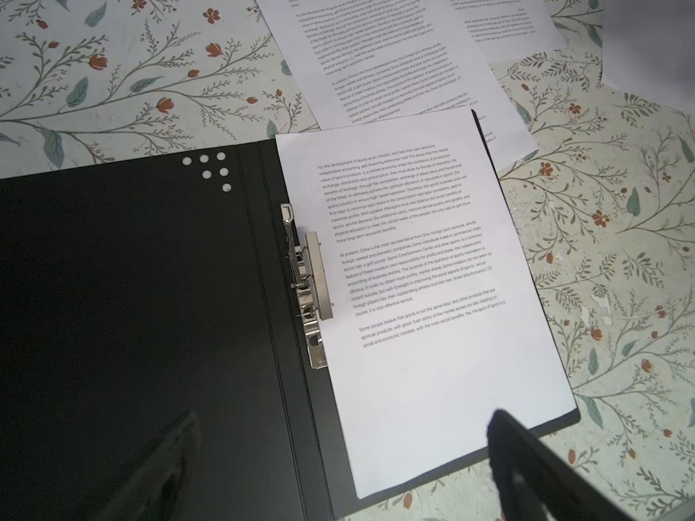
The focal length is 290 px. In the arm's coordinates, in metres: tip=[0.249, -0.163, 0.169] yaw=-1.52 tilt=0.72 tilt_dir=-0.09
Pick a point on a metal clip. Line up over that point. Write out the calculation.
Metal clip: at (308, 289)
Going straight down, the gripper lands at: (317, 376)
Error right in the picture ≈ -0.010 m
Error up in the picture ≈ 0.066 m
Picture right, in the arm's axes = (cos(yaw), sin(yaw)) = (cos(-1.52), sin(-1.52)) = (0.051, -0.999)
Picture up, in the arm's axes = (-sin(yaw), cos(yaw)) = (0.999, 0.051)
Move = error right × picture right + error up × picture up = -0.010 × (0.051, -0.999) + 0.066 × (0.999, 0.051) = (0.065, 0.013) m
New position = tip + move = (0.249, -0.163) + (0.065, 0.013) = (0.314, -0.150) m
Length of the move = √(0.065² + 0.013²) = 0.066 m
Lined up to begin with (within 0.02 m)? 0.066 ≥ 0.02, so no
